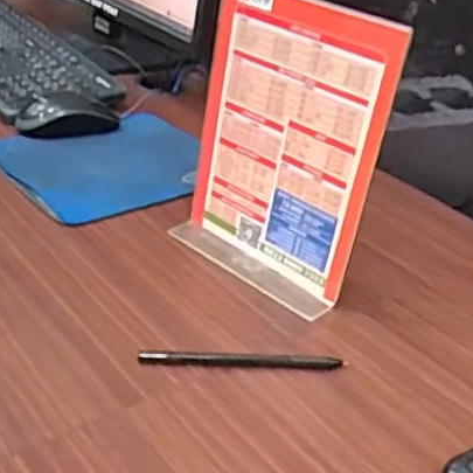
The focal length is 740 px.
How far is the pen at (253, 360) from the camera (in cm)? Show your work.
Edge pixels: (136, 357), (344, 364)
Real size parallel to the image plane ~ 13.8 cm
Apparent size = sqrt((344 - 136)**2 + (364 - 357)**2) = 208 px
Distance = focal length * real size / apparent size = 740 * 13.8 / 208 = 49.1 cm
